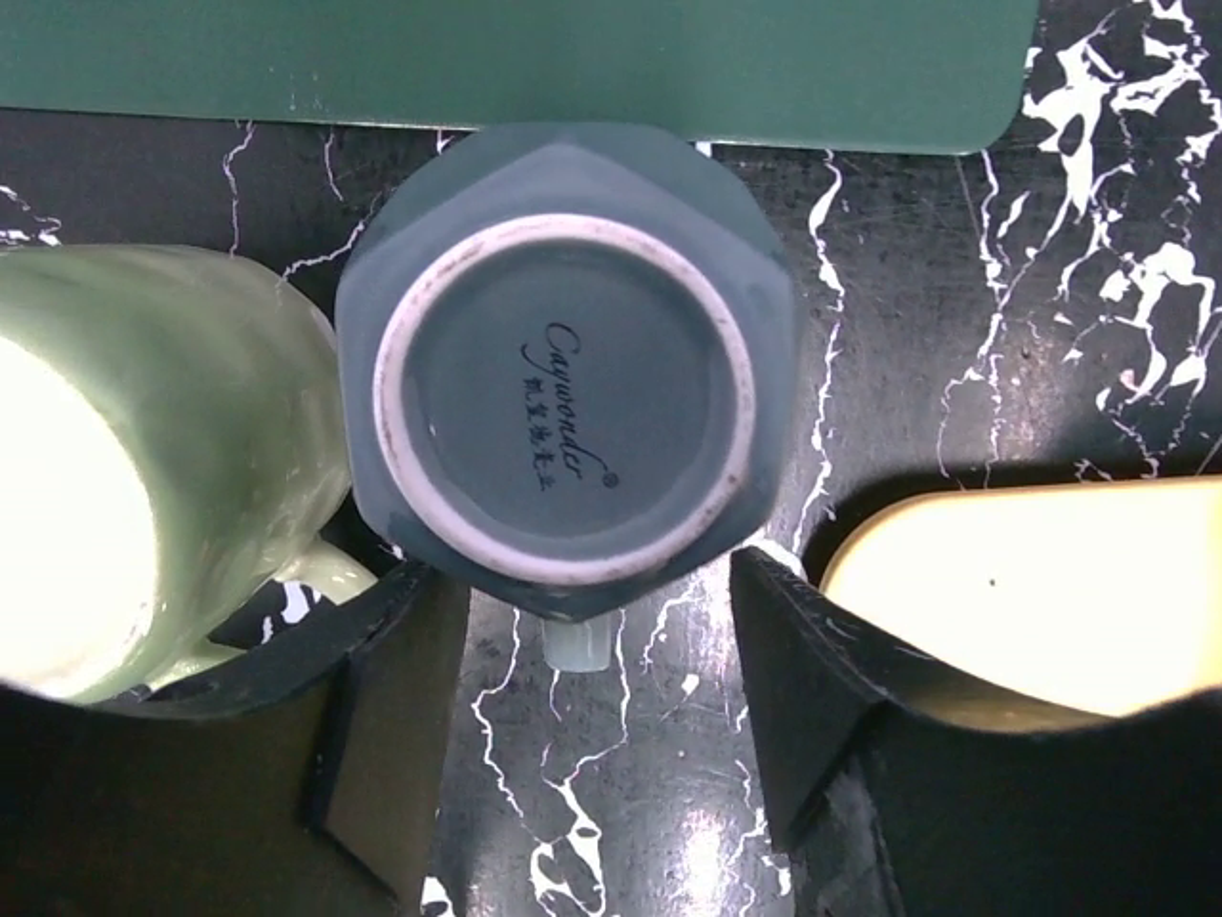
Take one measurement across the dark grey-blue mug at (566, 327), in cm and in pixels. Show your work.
Real size ≈ 6.6 cm
Edge pixels: (555, 123), (583, 619)
Apparent size = √((583 - 555)² + (619 - 123)²) = 497 px
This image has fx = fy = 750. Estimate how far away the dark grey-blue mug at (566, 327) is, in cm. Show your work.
Depth = focal length × real size / apparent size = 750 × 6.6 / 497 = 10.0 cm
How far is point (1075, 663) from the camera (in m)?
0.227
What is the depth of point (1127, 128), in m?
0.186
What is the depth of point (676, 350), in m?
0.090
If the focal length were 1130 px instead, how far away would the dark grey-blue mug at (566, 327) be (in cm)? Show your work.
Depth = focal length × real size / apparent size = 1130 × 6.6 / 497 = 15.0 cm
